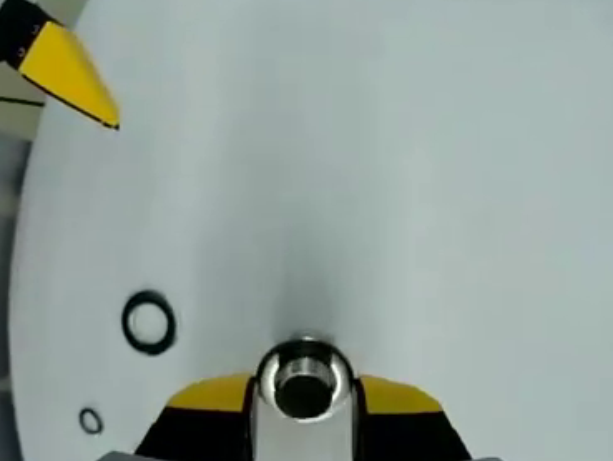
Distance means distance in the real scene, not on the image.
Calculate the distance from the point at x=480, y=69 to the point at x=298, y=217.
=> 15.8 centimeters
I'd like the distance from the camera to the point at x=87, y=315.
=> 17.2 centimeters
Tell me if the point at x=103, y=435 is beyond 40 centimeters from the camera.
=> no
Let me know the depth of the point at x=480, y=69.
=> 19.7 centimeters
